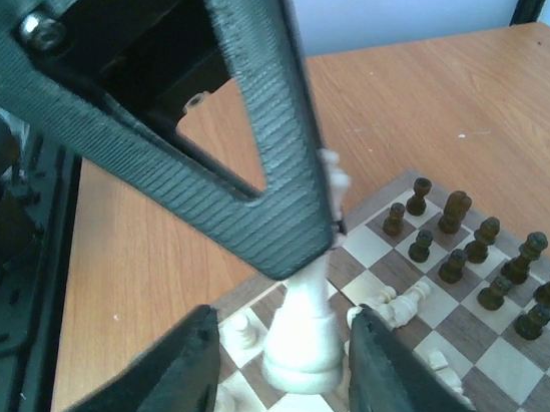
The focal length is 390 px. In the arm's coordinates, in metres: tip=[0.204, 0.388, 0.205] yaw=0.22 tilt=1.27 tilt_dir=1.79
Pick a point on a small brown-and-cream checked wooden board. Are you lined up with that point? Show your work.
Small brown-and-cream checked wooden board: at (516, 381)
Going straight down, the gripper lands at: (289, 323)
Gap right in the image ≈ 0.137 m
Gap up in the image ≈ 0.042 m (measured in the arm's xy plane; from this camera angle, the point appears below the landing spot)
Image right, in the arm's axes = (cos(yaw), sin(yaw)) = (cos(0.22), sin(0.22)) = (0.976, 0.218)
Image up, in the arm's axes = (-sin(yaw), cos(yaw)) = (-0.218, 0.976)
Move = gap right × image right + gap up × image up = 0.137 × (0.976, 0.218) + 0.042 × (-0.218, 0.976) = (0.125, 0.071) m
Target = tip + move = (0.204, 0.388) + (0.125, 0.071) = (0.329, 0.459) m
Distance to move = √(0.125² + 0.071²) = 0.144 m
Lined up (within 0.02 m)? 0.144 ≥ 0.02, so no
